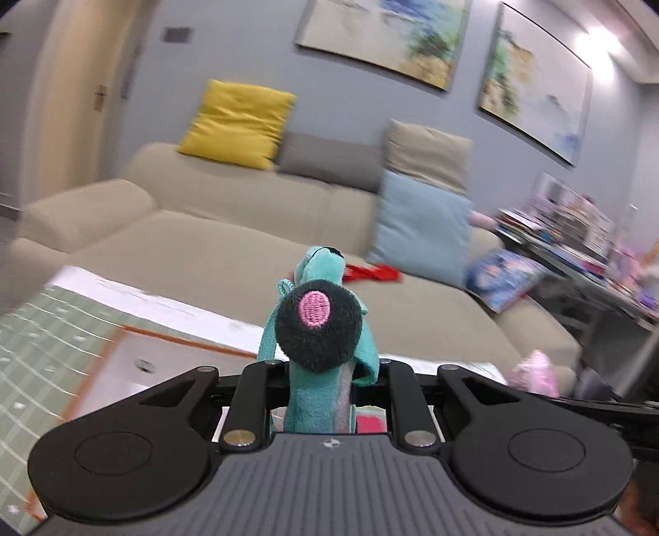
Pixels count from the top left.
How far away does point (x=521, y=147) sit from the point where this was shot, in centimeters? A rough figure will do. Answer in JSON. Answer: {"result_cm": 134}
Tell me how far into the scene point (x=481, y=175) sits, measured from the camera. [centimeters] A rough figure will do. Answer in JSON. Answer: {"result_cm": 141}
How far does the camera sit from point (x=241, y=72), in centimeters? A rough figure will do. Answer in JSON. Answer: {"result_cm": 120}
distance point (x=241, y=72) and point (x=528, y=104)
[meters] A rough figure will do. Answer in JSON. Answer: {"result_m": 1.51}
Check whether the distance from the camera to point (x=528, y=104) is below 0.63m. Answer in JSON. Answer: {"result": false}
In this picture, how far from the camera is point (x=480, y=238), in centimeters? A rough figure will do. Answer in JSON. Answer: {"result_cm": 136}
